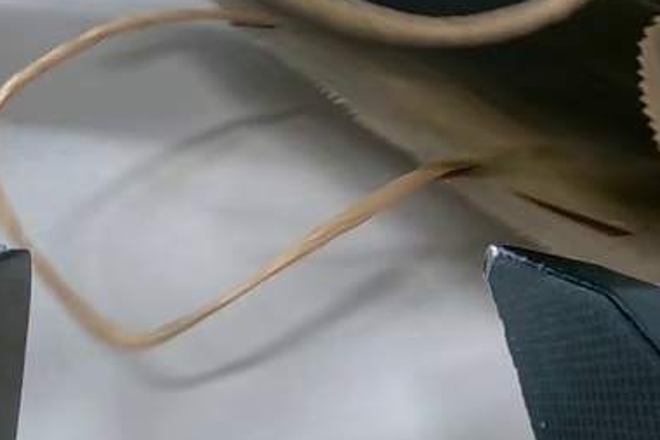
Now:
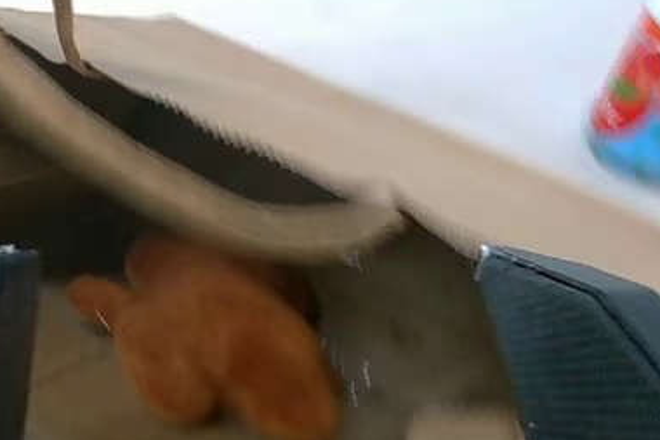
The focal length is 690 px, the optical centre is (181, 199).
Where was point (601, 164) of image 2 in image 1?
out of view
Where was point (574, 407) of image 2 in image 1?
on the gripper
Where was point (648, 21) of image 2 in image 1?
out of view
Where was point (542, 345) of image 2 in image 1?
on the gripper
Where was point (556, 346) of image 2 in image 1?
on the gripper
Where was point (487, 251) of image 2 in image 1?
on the gripper
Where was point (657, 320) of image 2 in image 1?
on the gripper
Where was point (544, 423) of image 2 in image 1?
on the gripper
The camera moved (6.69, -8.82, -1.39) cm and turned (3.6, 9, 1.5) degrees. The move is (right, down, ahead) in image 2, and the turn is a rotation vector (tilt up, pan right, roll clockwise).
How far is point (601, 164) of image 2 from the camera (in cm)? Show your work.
Same point in image 1: out of view, so can't triangulate
Depth by eye ≈ 35.3 cm
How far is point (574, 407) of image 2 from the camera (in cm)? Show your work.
Same point in image 1: it moves with the camera, so can't triangulate
Depth by eye ≈ 7.8 cm
